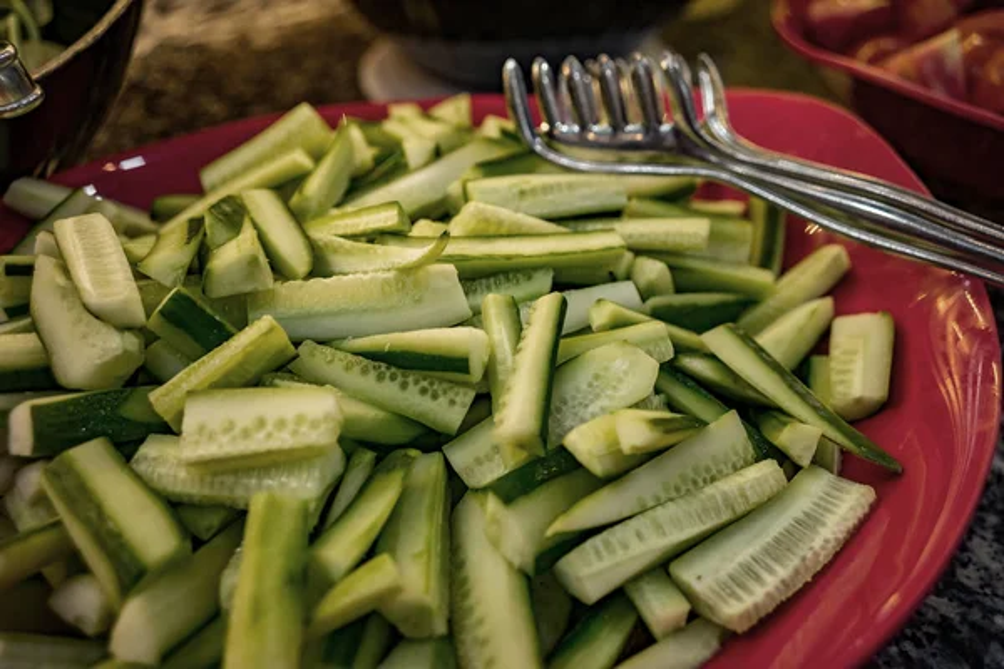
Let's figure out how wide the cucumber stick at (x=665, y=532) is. Approximately 1.3 cm.
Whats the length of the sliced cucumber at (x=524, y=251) Approximately 7.2 cm.
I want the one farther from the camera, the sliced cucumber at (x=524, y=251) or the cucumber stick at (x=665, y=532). The sliced cucumber.
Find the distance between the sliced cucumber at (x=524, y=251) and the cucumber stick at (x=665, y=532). Approximately 9.9 cm.
